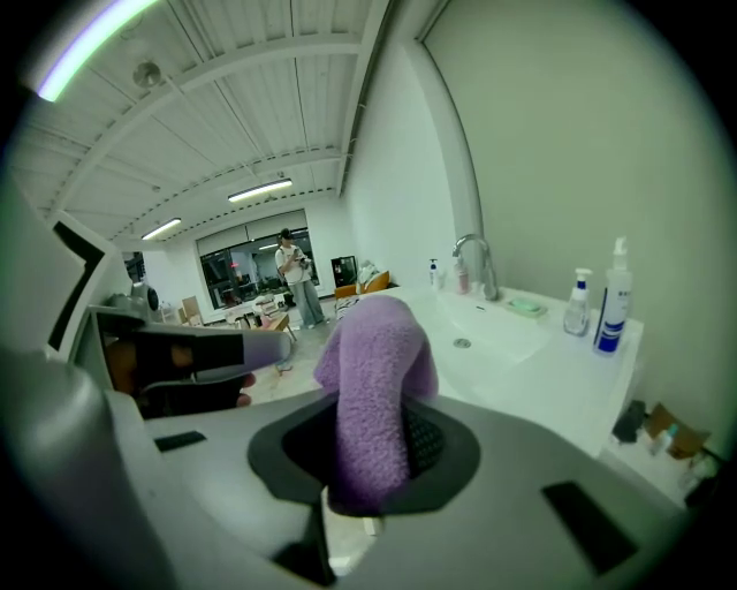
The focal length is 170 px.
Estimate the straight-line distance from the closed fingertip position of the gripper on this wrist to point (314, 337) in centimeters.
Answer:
247.5

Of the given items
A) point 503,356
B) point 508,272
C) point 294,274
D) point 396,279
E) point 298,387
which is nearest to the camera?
point 503,356

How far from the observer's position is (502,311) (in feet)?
1.64

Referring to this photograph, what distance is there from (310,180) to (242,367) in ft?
13.92

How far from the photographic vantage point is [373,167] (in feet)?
5.42

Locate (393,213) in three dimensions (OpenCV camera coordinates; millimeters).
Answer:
(217, -763, 1479)

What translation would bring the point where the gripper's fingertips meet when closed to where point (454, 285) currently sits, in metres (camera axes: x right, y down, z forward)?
(0.441, -0.117, 0.728)

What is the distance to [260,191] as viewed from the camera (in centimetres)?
247.0

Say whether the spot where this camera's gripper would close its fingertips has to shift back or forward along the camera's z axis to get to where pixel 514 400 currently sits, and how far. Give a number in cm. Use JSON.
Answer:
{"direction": "forward", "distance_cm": 9.8}

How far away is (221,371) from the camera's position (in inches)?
3.11

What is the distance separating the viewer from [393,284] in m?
1.87

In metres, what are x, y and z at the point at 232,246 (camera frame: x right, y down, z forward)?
(-3.540, -1.335, 3.706)

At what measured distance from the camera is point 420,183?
956mm

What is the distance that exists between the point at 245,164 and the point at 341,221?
2432 millimetres

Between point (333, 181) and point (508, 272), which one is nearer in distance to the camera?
point (508, 272)

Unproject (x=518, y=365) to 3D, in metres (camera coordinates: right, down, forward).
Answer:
(0.308, 0.141, 0.280)

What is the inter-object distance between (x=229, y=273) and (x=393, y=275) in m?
4.44

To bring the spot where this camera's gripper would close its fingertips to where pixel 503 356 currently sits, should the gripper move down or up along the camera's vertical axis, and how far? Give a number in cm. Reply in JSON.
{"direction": "down", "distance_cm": 13.7}

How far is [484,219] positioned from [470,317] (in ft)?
1.77

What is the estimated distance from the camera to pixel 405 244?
138.2 cm

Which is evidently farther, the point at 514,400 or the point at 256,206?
the point at 256,206

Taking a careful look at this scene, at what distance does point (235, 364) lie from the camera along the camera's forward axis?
86 millimetres

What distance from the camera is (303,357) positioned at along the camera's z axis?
1.91 metres

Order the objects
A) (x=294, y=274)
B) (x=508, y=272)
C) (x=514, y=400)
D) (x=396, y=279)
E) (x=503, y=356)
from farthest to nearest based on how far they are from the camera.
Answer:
(x=294, y=274) > (x=396, y=279) > (x=508, y=272) > (x=503, y=356) > (x=514, y=400)

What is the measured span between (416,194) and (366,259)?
5.864ft

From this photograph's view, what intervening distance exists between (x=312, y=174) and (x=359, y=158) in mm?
1540

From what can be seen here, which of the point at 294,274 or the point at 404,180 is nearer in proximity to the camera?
the point at 404,180
